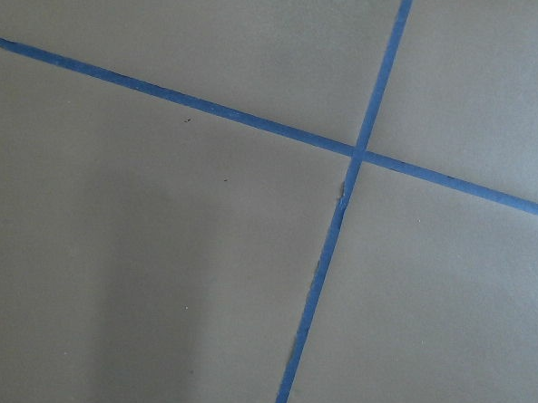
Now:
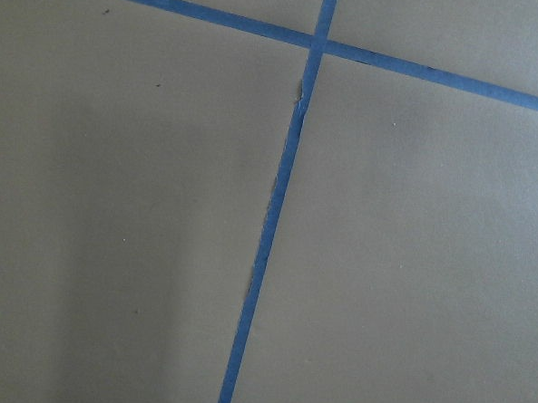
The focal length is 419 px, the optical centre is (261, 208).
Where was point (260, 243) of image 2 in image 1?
[303, 316]
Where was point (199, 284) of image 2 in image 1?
[248, 349]
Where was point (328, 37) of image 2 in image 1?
[367, 149]
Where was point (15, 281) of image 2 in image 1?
[91, 339]
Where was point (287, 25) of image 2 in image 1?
[333, 138]
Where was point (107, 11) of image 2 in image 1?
[189, 119]
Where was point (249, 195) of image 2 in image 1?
[296, 274]
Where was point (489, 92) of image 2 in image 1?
[498, 199]
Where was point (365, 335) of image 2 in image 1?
[390, 402]
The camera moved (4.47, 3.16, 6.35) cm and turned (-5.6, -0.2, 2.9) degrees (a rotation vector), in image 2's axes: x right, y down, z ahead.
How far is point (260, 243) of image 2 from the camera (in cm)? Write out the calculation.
Same point in image 1: (303, 316)
Lens distortion: small
Corrected for the turn = (303, 316) rotated by (5.6, 0.2, -2.9) degrees = (308, 271)
Shift in x = 308 − 260 = 48 px
Pixels from centre = 308 − 261 = 47 px
Depth = (focal length × move right − pixels from centre × move ahead) ÷ shift = (419 × 4.47 − 47 × 6.35) ÷ 48 = (1872.93 − 298.45) ÷ 48 = 1574.48 ÷ 48 = 32.8 cm
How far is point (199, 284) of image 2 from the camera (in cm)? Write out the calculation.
Same point in image 1: (248, 349)
Lens distortion: small
Corrected for the turn = (248, 349) rotated by (5.6, 0.2, -2.9) degrees = (256, 305)
Shift in x = 256 − 199 = 57 px
Pixels from centre = 256 − 261 = -5 px
Depth = (focal length × move right − pixels from centre × move ahead) ÷ shift = (419 × 4.47 − (-5) × 6.35) ÷ 57 = (1872.93 − (-31.75)) ÷ 57 = 1904.68 ÷ 57 = 33.4 cm
